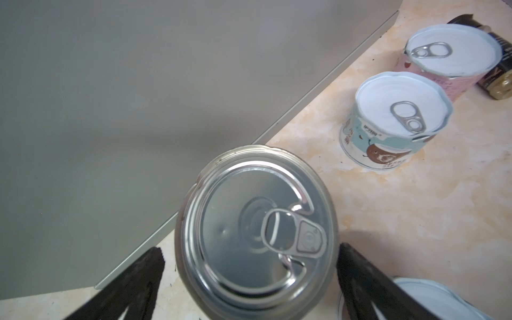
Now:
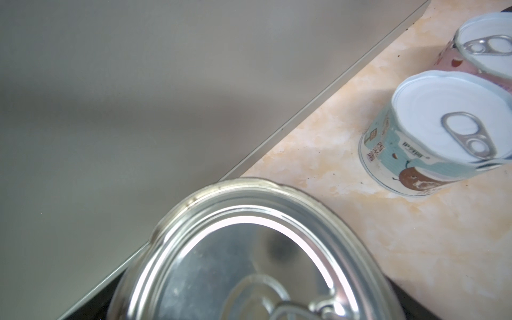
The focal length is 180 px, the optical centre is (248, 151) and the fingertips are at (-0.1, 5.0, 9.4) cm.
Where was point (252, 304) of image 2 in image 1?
[256, 210]
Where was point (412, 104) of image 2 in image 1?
[371, 97]
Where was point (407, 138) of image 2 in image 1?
[365, 122]
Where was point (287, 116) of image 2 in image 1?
[280, 111]
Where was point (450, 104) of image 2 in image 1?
[398, 96]
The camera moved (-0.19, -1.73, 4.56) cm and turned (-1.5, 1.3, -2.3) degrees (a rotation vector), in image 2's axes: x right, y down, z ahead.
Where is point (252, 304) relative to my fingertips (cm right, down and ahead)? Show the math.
In image 1: (256, 210)
Lens distortion: small
Corrected for the turn = (256, 210) rotated by (1.5, -1.3, 2.3) degrees = (250, 205)
Parallax in y = 205 - 304 = -99 px
Pixels from centre = 205 - 151 = 54 px
Depth = (focal length * move down - pixels from centre * move ahead) / parallax = (180 * (-1.73) - 54 * 4.56) / (-99) = (-311.4 - 246.24) / (-99) = -557.64 / (-99) = 5.6 cm
Right of the camera ~ 0.1 cm
Down from the camera ~ 4.5 cm
From the fingertips = (right, down, depth) - fingertips = (0.1, 4.5, 5.6) - (-0.1, 5.0, 9.4) = (0.2, -0.5, -3.8) cm
Would closing now pinch that exact spot? no
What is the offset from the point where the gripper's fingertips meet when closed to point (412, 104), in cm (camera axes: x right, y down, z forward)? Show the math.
In image 1: (371, 97)
Lens distortion: small
Corrected for the turn = (371, 97) rotated by (1.5, -1.3, 2.3) degrees = (368, 98)
Parallax in x = 368 - 412 = -44 px
Pixels from centre = 368 - 248 = 120 px
Depth = (focal length * move right - pixels from centre * move ahead) / parallax = (180 * (-0.19) - 120 * 4.56) / (-44) = (-34.2 - 547.2) / (-44) = -581.4 / (-44) = 13.2 cm
Right of the camera ~ 12.1 cm
Down from the camera ~ -3.2 cm
From the fingertips = (right, down, depth) - fingertips = (12.1, -3.2, 13.2) - (-0.1, 5.0, 9.4) = (12.2, -8.2, 3.8) cm
Would closing now pinch that exact spot? no
